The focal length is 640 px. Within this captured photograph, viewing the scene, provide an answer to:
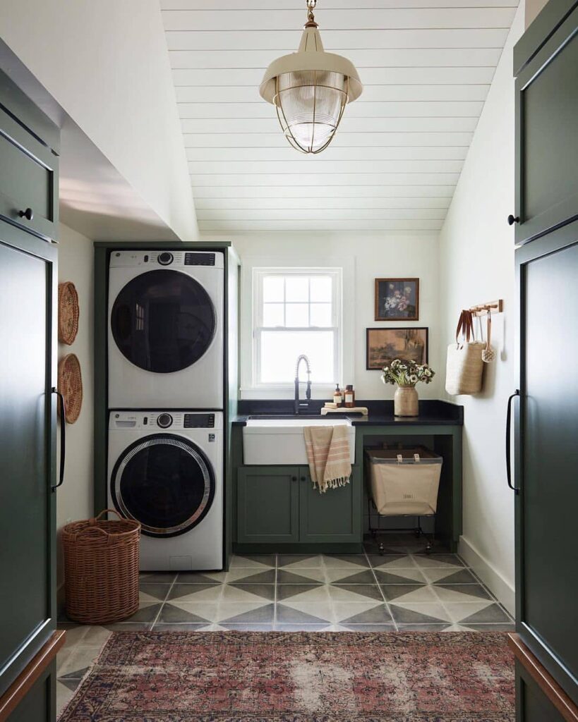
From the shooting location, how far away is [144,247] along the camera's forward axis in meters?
4.04

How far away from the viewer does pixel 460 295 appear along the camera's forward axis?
4.36 meters

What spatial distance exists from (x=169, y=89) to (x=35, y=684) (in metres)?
3.01

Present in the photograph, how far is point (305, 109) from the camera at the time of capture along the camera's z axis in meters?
2.69

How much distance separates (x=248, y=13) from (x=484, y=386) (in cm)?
246

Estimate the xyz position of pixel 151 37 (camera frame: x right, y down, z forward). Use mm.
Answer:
(-679, -1596, 3146)

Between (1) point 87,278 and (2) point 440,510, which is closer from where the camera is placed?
(1) point 87,278

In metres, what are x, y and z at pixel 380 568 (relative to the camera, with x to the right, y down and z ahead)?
(0.58, 1.33, 4.09)

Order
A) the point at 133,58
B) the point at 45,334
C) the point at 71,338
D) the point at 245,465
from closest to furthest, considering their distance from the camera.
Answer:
1. the point at 45,334
2. the point at 133,58
3. the point at 71,338
4. the point at 245,465

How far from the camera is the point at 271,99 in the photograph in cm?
279

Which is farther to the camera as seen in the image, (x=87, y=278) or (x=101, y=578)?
(x=87, y=278)

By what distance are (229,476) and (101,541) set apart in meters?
1.00

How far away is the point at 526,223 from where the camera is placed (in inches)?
71.3

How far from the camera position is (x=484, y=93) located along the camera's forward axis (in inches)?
148

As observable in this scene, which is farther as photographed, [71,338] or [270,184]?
[270,184]

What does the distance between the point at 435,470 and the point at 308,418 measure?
97 cm

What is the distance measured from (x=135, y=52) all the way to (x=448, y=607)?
319 centimetres

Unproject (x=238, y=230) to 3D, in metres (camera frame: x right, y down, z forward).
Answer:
(-0.39, -1.01, 4.91)

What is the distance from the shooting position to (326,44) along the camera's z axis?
3482 millimetres

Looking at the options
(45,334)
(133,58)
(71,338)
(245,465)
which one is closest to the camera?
(45,334)

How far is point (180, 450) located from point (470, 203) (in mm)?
2437

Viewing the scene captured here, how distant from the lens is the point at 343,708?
2.49 m

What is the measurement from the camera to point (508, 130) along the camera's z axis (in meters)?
3.42
